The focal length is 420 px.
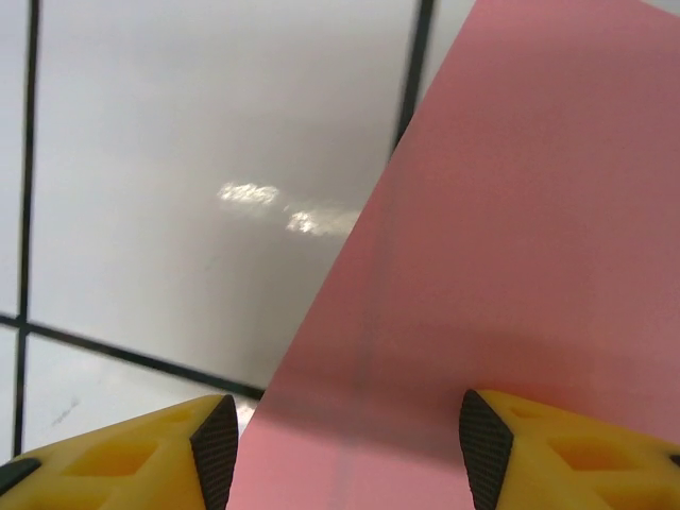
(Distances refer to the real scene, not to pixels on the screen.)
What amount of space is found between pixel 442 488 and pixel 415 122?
8.3 centimetres

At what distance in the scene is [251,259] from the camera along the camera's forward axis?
0.333 ft

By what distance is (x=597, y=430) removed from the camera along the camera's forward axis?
0.228 feet

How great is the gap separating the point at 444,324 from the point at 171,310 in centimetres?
6.9

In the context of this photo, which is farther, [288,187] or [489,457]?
[288,187]

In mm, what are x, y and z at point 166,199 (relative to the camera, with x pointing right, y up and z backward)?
(-44, 15, -105)

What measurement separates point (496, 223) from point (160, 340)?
8.8 cm

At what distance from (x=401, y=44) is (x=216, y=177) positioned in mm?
51

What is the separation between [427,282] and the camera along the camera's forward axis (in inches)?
3.61

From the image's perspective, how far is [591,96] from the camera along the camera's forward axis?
0.08 meters

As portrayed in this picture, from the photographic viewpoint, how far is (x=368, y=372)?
98 millimetres

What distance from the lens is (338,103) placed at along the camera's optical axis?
9.2 centimetres

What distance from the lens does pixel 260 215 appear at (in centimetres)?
9.9

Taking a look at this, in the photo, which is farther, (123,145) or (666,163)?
(123,145)

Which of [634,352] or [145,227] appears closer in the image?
[634,352]

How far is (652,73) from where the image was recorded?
77 millimetres

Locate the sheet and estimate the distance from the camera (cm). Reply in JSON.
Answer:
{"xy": [531, 213], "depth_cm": 8.5}

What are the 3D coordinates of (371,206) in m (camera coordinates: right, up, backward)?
(0.007, 0.012, -0.093)
